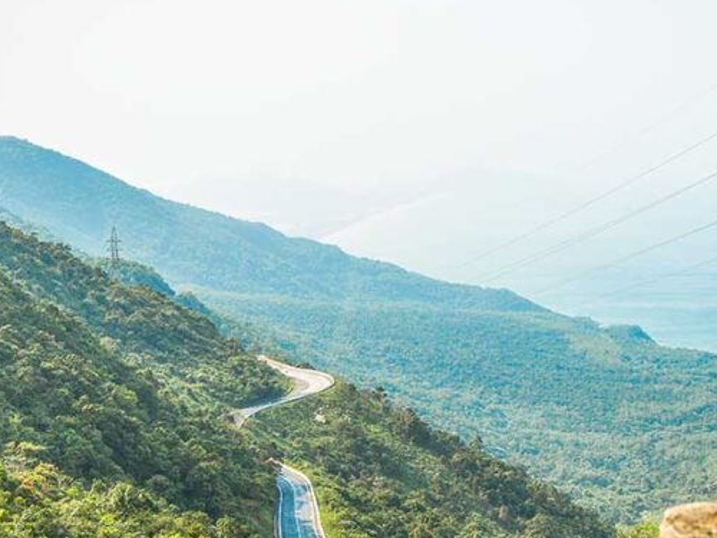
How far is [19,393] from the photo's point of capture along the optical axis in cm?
3499

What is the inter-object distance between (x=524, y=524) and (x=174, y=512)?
2167 centimetres

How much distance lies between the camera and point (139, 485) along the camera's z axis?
32.6 m

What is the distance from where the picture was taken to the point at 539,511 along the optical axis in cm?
4854

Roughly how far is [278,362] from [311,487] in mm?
29759

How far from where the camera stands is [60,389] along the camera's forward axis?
36.0m

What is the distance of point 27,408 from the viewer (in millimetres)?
34845

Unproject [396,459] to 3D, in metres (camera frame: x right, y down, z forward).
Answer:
(1.92, 9.45, 49.53)

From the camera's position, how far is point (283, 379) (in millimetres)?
60144

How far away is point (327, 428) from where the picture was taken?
51076 millimetres

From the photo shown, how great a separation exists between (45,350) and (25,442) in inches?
306

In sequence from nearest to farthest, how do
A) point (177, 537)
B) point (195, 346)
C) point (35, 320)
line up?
point (177, 537), point (35, 320), point (195, 346)

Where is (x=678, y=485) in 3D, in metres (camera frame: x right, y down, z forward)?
(24.64, 16.68, 74.80)

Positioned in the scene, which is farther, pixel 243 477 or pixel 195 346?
pixel 195 346

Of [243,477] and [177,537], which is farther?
[243,477]

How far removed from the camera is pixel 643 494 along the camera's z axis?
251ft

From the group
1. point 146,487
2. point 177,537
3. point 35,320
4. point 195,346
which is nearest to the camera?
point 177,537

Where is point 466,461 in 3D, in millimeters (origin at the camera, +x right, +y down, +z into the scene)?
(5722, 10138, 52368)

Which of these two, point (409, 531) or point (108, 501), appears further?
point (409, 531)

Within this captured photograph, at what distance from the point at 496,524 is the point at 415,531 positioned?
9261mm

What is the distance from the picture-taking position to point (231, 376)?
56.2m

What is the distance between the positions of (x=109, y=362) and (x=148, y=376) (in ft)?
10.2

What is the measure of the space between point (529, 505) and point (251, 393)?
16182 millimetres
